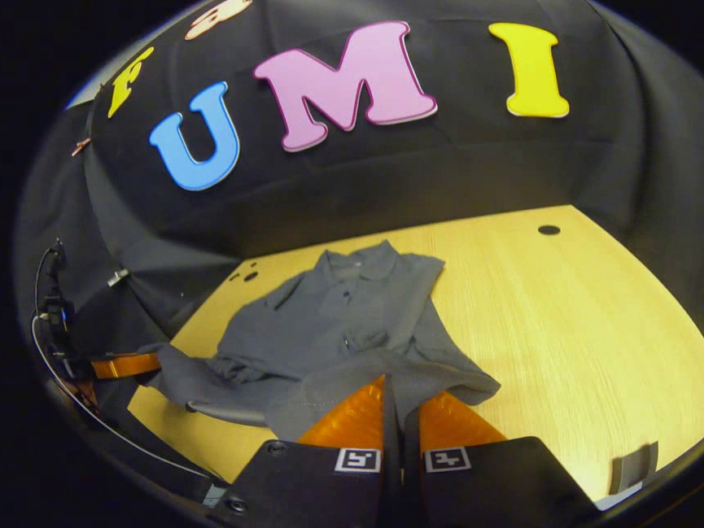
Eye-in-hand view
d(pixel (394, 177), pixel (579, 103)) (millimetres): 527
nearest to cam (pixel (583, 237)|pixel (394, 177)): pixel (583, 237)
extra depth of pixel (413, 266) over pixel (586, 350) (millimetres): 286
more distant of pixel (553, 404) / pixel (328, 119): pixel (328, 119)
camera depth of pixel (579, 103) (millimetres): 309
